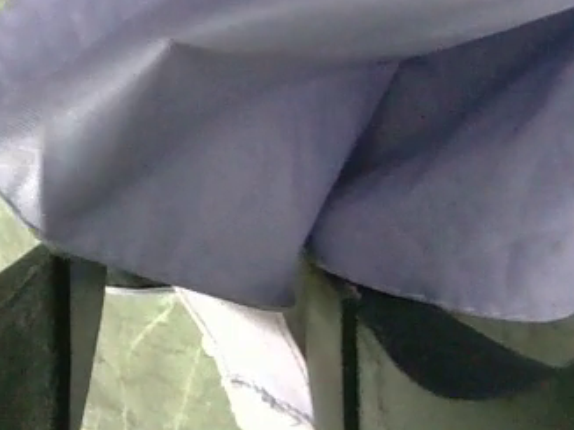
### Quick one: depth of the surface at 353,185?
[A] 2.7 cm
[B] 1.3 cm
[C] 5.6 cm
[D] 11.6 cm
D

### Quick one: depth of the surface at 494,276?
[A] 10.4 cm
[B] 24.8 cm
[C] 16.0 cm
A

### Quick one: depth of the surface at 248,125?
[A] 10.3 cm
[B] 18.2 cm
A

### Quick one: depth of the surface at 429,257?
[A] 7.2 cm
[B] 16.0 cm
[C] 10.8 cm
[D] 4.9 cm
C

